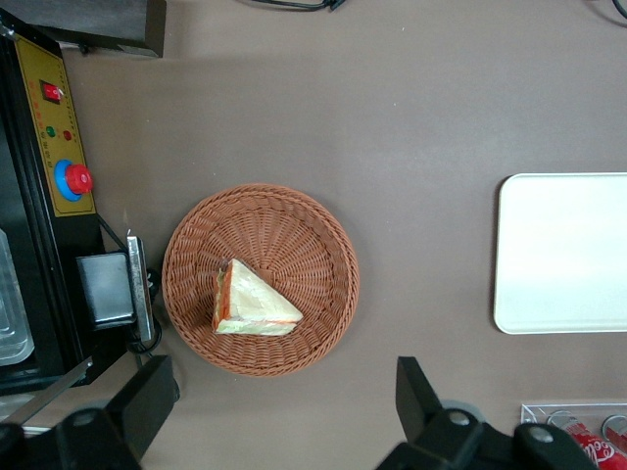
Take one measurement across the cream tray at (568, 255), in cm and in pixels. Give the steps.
True size ≈ 26.6 cm
Endpoints: (559, 173), (559, 332)
Apparent size = 332 - 173 = 159 px
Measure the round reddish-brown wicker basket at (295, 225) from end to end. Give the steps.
True size ≈ 29.0 cm
Endpoints: (162, 280), (359, 280)
Apparent size = 359 - 162 = 197 px
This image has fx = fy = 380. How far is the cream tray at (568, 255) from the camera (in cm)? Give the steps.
Distance = focal length × true size / apparent size = 380 × 26.6 / 159 = 63.6 cm
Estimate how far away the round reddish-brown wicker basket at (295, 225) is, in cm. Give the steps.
Distance = focal length × true size / apparent size = 380 × 29.0 / 197 = 55.9 cm
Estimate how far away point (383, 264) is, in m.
0.62
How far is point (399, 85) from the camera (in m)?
0.58
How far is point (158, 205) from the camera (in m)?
0.60
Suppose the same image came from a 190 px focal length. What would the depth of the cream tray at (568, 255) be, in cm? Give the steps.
Distance = focal length × true size / apparent size = 190 × 26.6 / 159 = 31.8 cm
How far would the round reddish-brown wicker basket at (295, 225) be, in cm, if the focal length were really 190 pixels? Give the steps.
Distance = focal length × true size / apparent size = 190 × 29.0 / 197 = 28.0 cm
